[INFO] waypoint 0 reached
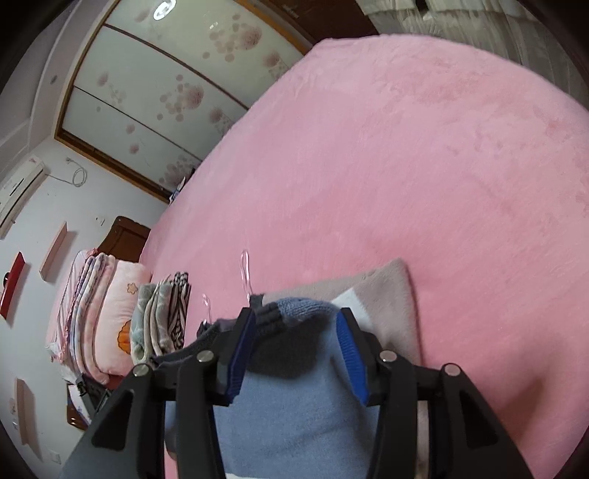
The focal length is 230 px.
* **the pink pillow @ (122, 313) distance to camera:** 32 inches
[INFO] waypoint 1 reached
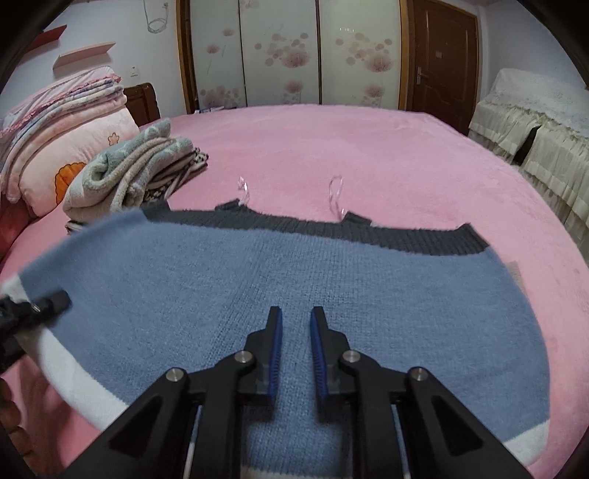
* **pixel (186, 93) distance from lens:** 68 inches
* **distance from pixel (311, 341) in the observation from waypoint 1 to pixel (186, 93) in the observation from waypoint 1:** 104 inches
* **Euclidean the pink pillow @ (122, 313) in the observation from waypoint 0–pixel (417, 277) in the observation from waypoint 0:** 46 inches
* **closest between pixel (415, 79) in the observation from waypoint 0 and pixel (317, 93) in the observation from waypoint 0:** Pixel (415, 79) in the observation from waypoint 0
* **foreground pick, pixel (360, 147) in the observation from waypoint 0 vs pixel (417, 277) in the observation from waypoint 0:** Pixel (417, 277) in the observation from waypoint 0
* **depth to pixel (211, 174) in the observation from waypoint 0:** 38 inches
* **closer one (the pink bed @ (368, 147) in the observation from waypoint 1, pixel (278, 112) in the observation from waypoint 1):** The pink bed @ (368, 147) in the observation from waypoint 1
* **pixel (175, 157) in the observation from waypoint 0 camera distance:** 76 inches
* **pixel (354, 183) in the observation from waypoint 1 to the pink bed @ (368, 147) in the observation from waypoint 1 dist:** 8 inches
